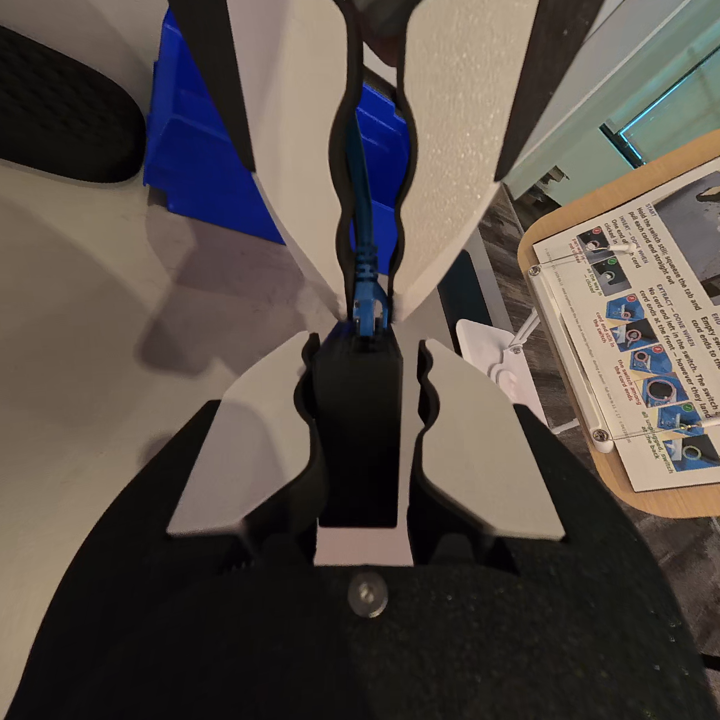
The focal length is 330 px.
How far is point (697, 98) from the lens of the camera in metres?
3.080

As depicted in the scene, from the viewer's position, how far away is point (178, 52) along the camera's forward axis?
0.337 meters

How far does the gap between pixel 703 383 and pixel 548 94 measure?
34.1 centimetres

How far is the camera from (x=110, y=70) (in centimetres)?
34.4

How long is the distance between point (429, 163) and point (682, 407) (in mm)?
348

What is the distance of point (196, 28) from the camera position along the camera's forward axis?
7.6 cm

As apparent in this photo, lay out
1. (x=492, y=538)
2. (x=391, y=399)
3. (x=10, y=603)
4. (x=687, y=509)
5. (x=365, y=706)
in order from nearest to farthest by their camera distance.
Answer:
(x=365, y=706) → (x=492, y=538) → (x=391, y=399) → (x=10, y=603) → (x=687, y=509)

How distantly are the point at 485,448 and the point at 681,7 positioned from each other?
3556mm

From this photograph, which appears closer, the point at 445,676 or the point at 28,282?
the point at 445,676

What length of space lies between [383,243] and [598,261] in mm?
234

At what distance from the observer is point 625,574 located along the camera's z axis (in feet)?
0.174

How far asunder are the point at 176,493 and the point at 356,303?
77 millimetres

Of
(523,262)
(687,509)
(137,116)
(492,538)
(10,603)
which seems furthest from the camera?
(523,262)

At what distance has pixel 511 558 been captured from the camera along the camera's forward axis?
56mm

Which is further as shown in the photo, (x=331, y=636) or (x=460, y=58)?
(x=460, y=58)

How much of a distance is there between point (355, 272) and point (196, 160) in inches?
9.20

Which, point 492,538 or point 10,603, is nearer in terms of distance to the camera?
point 492,538

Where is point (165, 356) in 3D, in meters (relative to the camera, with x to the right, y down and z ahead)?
(-0.151, -0.003, 0.264)

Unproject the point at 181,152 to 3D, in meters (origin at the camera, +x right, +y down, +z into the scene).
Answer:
(-0.134, -0.158, 0.258)

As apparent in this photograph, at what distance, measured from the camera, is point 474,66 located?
0.074 meters

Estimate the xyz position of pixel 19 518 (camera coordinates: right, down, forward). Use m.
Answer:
(-0.189, 0.089, 0.189)

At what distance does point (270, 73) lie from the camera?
79 millimetres

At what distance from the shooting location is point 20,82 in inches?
10.61
